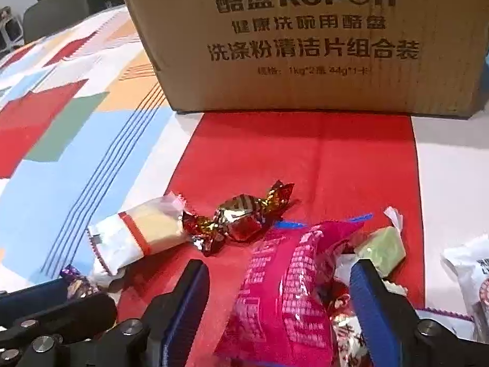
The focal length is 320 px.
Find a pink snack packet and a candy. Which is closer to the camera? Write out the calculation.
Pink snack packet: at (279, 319), depth: about 10.5 cm
Candy: at (238, 219), depth: about 16.0 cm
Depths: 10.5 < 16.0
Closer to the camera: pink snack packet
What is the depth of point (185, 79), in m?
0.219
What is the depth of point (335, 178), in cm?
18.4
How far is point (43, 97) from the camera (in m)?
0.362
